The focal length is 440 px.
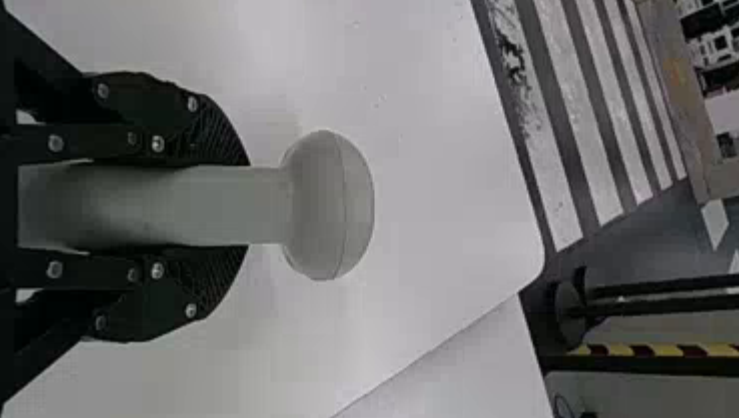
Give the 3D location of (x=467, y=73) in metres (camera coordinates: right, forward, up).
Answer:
(0.106, 0.465, 0.147)

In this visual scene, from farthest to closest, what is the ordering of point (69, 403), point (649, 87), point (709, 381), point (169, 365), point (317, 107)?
point (649, 87)
point (709, 381)
point (317, 107)
point (169, 365)
point (69, 403)

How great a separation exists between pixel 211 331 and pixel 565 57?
3.33 metres

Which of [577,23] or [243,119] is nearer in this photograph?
[243,119]

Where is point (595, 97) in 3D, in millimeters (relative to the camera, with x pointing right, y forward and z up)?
(1744, 3279, 865)

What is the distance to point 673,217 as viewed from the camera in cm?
418.4

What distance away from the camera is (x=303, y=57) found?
312mm

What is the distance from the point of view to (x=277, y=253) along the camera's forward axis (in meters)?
0.26

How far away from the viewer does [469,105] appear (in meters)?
0.46

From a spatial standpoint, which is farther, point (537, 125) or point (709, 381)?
point (537, 125)

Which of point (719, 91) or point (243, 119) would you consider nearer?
point (243, 119)

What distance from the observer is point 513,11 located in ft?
8.31

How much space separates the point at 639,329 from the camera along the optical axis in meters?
2.09

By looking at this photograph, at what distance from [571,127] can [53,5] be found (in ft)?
9.82

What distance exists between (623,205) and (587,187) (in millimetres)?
669

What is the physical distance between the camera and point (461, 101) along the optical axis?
17.48 inches

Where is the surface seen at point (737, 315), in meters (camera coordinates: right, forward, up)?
(1.680, 1.925, -0.485)

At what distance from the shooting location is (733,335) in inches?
71.02

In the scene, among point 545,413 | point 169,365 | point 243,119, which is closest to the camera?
point 169,365

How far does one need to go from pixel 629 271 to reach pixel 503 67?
1.74m

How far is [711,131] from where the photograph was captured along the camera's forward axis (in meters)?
6.26

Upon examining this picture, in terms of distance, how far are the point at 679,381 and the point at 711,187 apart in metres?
4.63

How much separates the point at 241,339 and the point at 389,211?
14.8 centimetres
